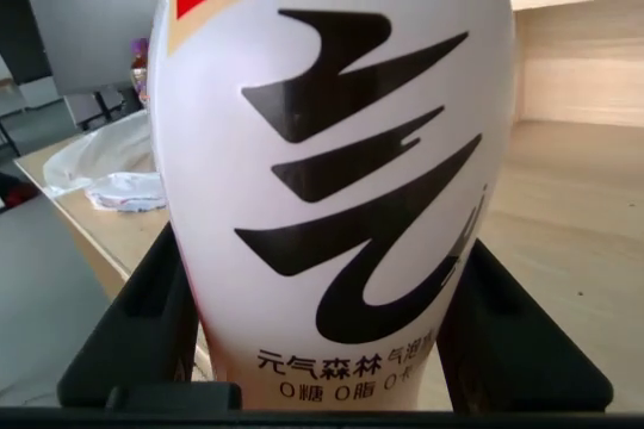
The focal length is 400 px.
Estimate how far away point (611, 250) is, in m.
0.32
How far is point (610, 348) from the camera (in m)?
0.26
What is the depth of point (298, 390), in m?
0.08
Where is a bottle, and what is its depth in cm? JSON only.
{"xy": [333, 103], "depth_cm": 5.4}
